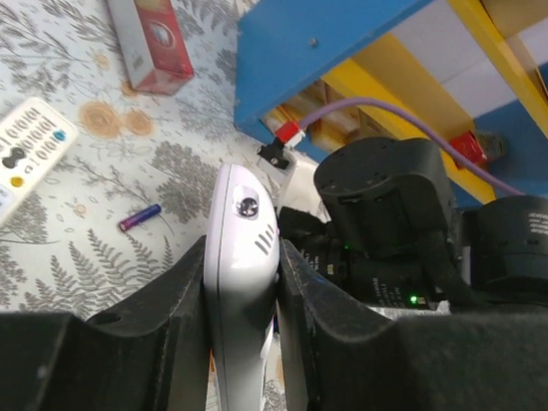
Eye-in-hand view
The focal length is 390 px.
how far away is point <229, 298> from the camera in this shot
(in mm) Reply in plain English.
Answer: The estimated depth of point <229, 298> from the camera is 101 mm.
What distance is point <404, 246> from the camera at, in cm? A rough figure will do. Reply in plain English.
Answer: The distance between the lens and point <404, 246> is 24 cm.
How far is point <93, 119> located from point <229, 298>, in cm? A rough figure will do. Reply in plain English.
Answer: The distance separating point <93, 119> and point <229, 298> is roughly 32 cm.
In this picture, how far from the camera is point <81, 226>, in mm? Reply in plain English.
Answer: Measured from the camera, point <81, 226> is 316 mm away.
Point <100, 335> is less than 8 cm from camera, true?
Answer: yes
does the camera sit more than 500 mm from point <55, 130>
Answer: no
